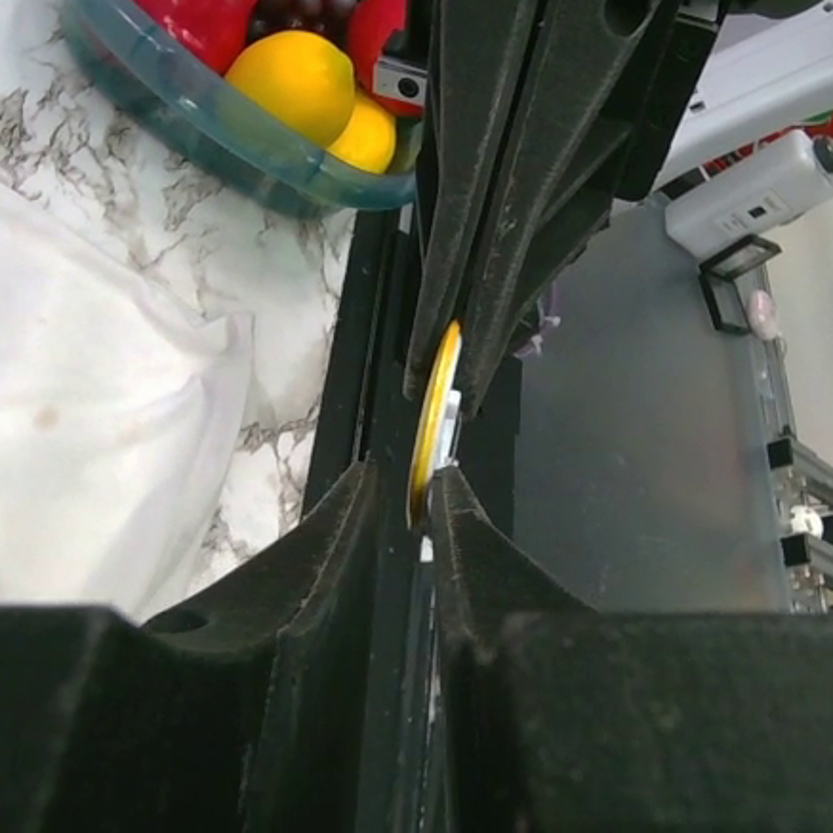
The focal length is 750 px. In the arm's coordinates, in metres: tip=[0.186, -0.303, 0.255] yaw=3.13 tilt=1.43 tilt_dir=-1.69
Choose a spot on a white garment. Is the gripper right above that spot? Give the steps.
White garment: pixel (31, 412)
Spot straight below the gripper: (65, 650)
Offset right in the image ≈ -0.040 m
Offset up in the image ≈ 0.098 m
Image right, in the arm's axes = (cos(yaw), sin(yaw)) = (cos(3.13), sin(3.13)) = (-1.000, 0.012)
Image up, in the arm's axes = (-sin(yaw), cos(yaw)) = (-0.012, -1.000)
Move = offset right × image right + offset up × image up = -0.040 × (-1.000, 0.012) + 0.098 × (-0.012, -1.000) = (0.039, -0.098) m
New position = tip + move = (0.186, -0.303) + (0.039, -0.098) = (0.225, -0.401) m
Length of the move = √(0.039² + (-0.098)²) = 0.105 m
Lined up (within 0.02 m)? 0.105 ≥ 0.02, so no
